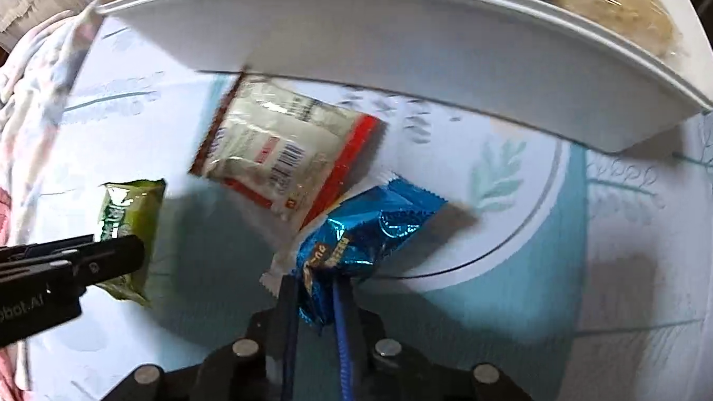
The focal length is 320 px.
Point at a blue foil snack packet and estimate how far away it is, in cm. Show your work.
Location: (365, 234)
Edge pixels: (326, 215), (378, 263)
Span in the image = sqrt((378 - 326)^2 + (263 - 215)^2) = 71 px
Physical span ≈ 2.9 cm
Distance = focal length * physical span / span in the image = 320 * 2.9 / 71 = 13.1 cm
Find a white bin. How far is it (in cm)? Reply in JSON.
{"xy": [418, 17], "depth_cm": 10.1}
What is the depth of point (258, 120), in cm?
18.5
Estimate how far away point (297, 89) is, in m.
0.193
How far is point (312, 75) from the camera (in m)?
0.181
